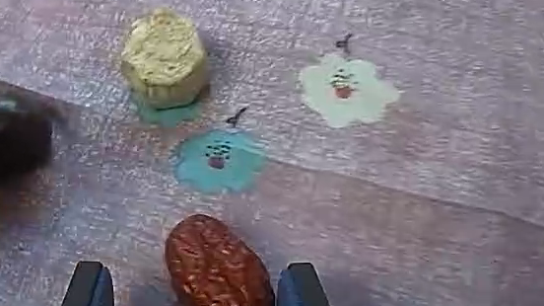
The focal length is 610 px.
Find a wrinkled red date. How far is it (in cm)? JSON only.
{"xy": [217, 276], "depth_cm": 12.5}
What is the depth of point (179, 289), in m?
0.129
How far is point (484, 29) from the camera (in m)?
0.161
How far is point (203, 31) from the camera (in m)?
0.185
